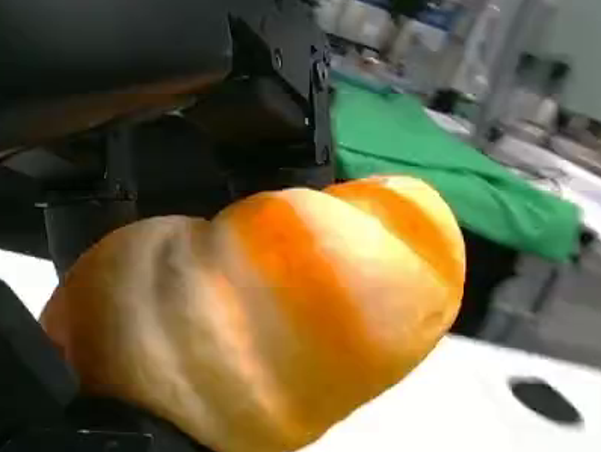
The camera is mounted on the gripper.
The depth at the spot at x=340, y=108 is 977 mm.
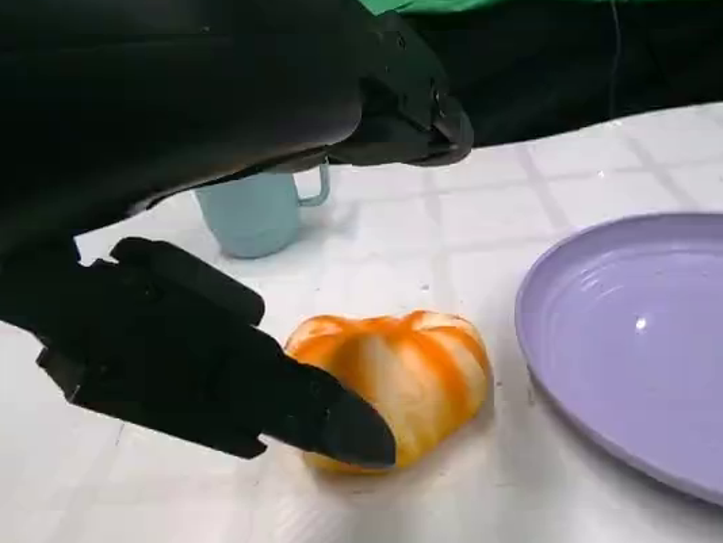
The depth at the orange-striped roll located at x=396, y=374 is 225 mm.
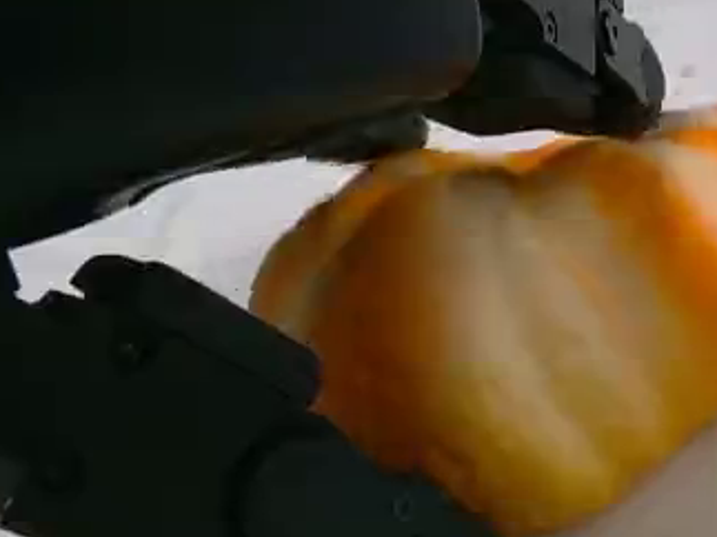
The depth at the orange-and-white striped bread located at x=551, y=311 is 127 mm.
